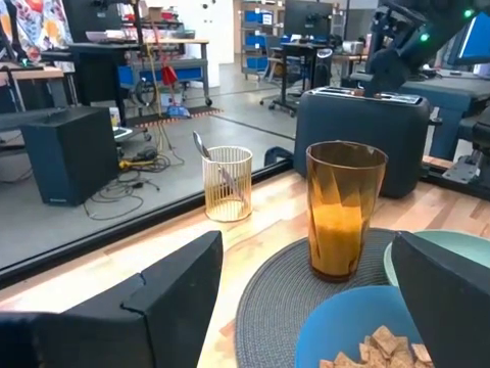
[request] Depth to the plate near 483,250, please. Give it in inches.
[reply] approx. 17.3 inches
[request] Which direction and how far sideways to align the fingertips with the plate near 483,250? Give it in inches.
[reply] 10.4 inches right
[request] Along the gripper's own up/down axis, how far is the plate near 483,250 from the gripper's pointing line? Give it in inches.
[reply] 6.9 inches down
